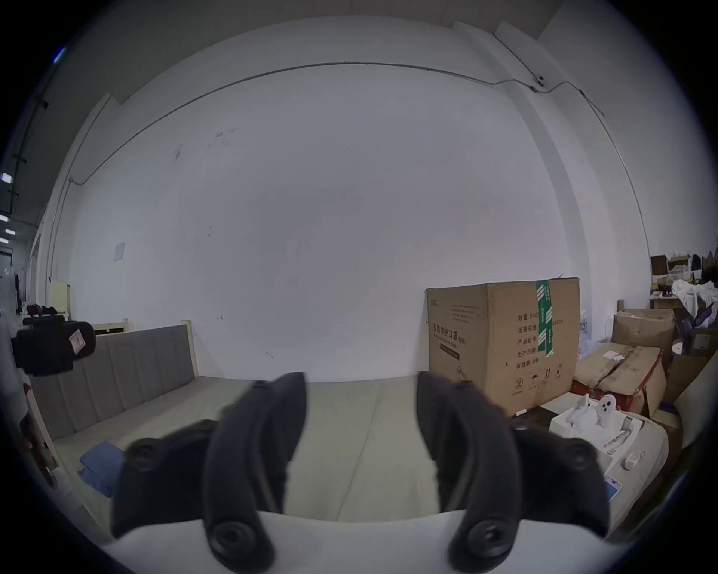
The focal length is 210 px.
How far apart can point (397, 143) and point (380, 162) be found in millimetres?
217

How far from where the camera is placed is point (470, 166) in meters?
1.201

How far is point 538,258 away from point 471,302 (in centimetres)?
107.2

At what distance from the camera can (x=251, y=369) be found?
112.4 cm

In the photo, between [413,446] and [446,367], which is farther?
[446,367]

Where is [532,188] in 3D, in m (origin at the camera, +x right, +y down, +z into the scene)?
(1.383, -0.784, 1.195)

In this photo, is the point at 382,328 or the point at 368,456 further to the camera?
the point at 382,328

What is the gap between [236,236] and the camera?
116.1 centimetres

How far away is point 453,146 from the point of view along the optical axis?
120.6 centimetres

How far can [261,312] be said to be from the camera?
3.758ft

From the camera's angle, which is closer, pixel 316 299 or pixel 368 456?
pixel 368 456

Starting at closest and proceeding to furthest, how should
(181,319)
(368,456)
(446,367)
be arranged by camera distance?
(368,456), (446,367), (181,319)

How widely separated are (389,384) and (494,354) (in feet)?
2.042

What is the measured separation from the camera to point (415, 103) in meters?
1.220

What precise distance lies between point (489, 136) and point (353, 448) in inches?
83.49

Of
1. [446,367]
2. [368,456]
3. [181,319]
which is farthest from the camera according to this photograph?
[181,319]

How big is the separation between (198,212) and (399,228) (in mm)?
1382

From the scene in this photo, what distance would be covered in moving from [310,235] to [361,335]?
25.05 inches

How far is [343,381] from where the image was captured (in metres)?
1.125

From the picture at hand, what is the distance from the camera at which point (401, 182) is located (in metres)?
1.194

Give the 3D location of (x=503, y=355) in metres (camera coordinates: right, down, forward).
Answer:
(0.460, 0.218, 0.554)

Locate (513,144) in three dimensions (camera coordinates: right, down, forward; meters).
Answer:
(1.312, -1.213, 1.207)

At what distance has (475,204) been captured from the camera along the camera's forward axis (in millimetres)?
1191
